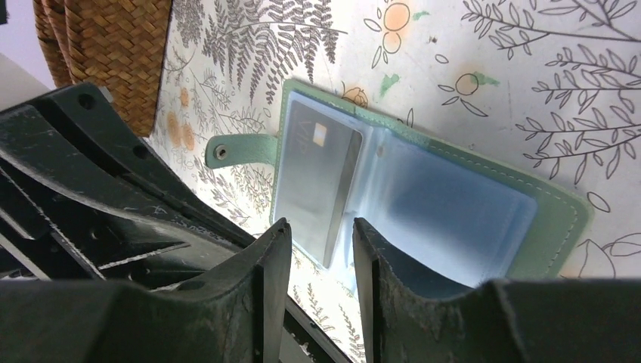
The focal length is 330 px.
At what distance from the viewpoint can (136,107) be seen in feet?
1.185

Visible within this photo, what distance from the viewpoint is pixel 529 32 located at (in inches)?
4.08

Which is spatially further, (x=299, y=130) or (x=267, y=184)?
(x=267, y=184)

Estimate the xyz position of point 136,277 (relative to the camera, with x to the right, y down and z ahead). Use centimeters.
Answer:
(-9.9, 4.9, 17.1)

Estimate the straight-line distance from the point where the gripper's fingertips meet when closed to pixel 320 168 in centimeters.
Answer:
4.2

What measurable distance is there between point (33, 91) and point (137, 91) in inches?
8.54

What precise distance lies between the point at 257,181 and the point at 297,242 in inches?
2.51

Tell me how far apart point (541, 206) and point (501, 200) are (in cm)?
1.3

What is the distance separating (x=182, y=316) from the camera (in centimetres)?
4.5

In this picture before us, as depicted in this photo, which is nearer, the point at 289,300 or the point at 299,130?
the point at 299,130

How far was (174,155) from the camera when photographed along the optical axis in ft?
1.220

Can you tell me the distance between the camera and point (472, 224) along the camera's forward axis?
128mm

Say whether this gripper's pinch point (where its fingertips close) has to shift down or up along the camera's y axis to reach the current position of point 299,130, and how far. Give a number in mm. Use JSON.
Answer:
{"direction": "up", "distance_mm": 50}

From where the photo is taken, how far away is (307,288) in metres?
0.229

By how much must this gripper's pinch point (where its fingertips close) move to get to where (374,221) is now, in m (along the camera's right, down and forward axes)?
(0.026, 0.000, 0.013)

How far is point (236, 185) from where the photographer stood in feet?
0.901

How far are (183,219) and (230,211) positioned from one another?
146mm

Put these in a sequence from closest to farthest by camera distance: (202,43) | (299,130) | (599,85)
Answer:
(599,85) → (299,130) → (202,43)

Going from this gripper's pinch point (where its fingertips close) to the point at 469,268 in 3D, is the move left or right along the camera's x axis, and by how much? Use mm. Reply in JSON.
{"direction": "right", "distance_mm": 60}

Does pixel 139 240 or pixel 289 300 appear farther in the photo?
pixel 289 300

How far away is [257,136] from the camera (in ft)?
0.707

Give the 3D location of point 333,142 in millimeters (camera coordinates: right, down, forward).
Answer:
(5, -22, 170)

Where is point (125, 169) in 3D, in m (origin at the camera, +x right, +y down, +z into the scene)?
(-0.093, -0.008, 0.153)

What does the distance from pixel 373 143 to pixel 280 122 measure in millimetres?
76

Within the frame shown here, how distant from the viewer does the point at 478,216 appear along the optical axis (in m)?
0.126

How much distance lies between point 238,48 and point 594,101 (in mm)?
207

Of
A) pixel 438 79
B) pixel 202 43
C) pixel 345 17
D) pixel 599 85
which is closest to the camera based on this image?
pixel 599 85
